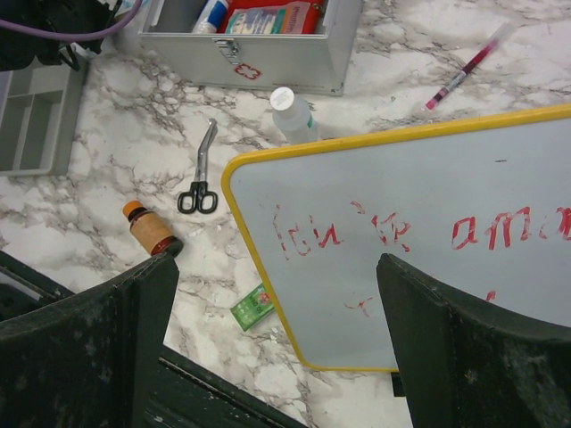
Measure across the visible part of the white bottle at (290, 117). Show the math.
True size ≈ 4.3 cm
Endpoints: (276, 124), (309, 109)
Size in pixels = √((309 - 276)² + (124 - 109)²) = 36 px
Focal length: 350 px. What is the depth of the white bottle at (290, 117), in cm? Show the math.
Distance from the camera = focal length × true size / size in pixels = 350 × 4.3 / 36 = 41.8 cm
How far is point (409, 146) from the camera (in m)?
0.202
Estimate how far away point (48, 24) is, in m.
0.436
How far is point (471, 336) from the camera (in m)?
0.071
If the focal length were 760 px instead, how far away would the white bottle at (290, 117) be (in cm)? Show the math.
Distance from the camera = focal length × true size / size in pixels = 760 × 4.3 / 36 = 90.8 cm
